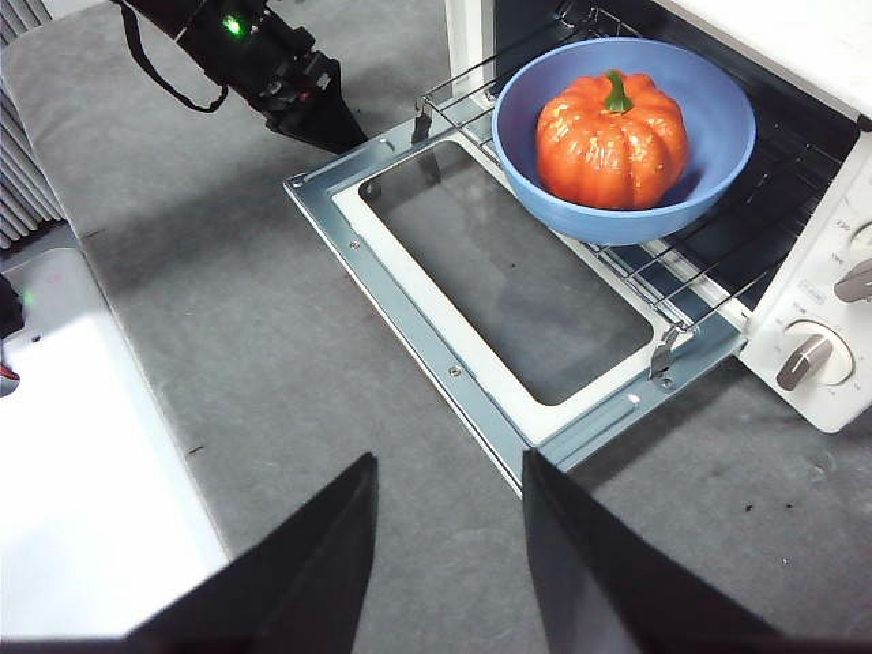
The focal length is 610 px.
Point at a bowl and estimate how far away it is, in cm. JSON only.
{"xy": [709, 111], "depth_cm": 34.9}
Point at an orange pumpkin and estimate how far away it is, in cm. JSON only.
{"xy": [612, 141], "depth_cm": 31.6}
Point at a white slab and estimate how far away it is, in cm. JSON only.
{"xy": [96, 451], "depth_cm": 39.6}
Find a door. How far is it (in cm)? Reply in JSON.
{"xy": [477, 301], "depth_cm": 43.9}
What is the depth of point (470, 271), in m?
0.453
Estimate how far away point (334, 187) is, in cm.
45.9
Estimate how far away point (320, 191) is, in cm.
45.7
